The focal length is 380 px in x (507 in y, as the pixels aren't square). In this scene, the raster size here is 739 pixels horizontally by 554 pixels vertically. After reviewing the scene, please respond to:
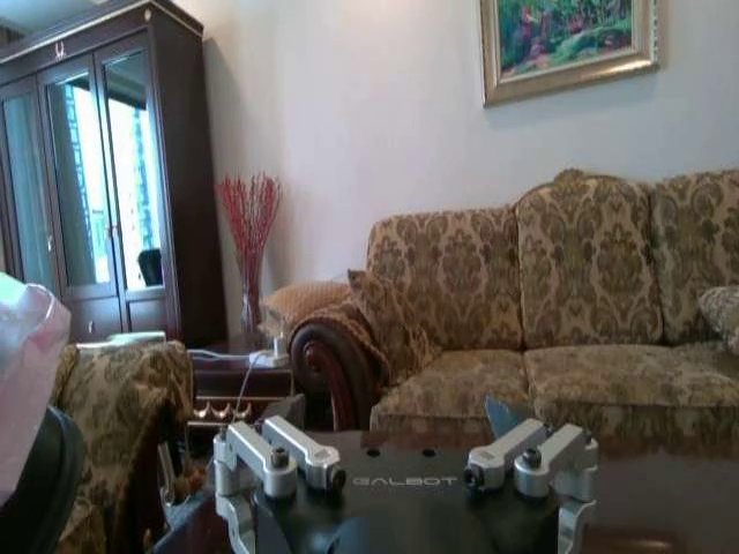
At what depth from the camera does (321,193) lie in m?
2.318

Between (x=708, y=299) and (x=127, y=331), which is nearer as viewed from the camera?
(x=708, y=299)

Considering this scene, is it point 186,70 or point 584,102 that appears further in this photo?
point 186,70

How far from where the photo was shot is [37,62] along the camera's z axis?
8.007 ft

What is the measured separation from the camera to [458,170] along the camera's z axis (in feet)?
6.763

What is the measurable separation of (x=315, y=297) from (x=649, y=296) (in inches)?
57.51

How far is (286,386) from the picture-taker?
1489 millimetres

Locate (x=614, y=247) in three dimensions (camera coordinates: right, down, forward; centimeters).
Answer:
(101.9, -11.3, 157.6)

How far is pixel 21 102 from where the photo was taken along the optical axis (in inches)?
98.39

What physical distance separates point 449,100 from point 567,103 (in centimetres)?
59.3

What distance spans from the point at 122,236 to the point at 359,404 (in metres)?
1.872

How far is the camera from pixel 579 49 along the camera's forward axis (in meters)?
1.859

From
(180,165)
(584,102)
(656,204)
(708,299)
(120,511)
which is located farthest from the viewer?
(180,165)

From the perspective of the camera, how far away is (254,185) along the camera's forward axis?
2.400 metres

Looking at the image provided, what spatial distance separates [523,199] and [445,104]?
2.030 ft

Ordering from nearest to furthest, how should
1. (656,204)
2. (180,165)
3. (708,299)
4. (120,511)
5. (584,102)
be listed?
(120,511), (708,299), (656,204), (584,102), (180,165)

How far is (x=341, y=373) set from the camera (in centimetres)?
133.5

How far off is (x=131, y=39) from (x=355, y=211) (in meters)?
1.491

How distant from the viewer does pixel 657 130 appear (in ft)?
5.794

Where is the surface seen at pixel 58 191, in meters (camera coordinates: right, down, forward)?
(-2.069, -0.453, 2.438)

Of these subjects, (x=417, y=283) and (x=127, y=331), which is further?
(x=127, y=331)

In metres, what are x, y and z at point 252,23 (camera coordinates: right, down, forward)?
(-0.785, -1.260, 2.414)

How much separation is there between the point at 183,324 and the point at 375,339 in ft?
4.531
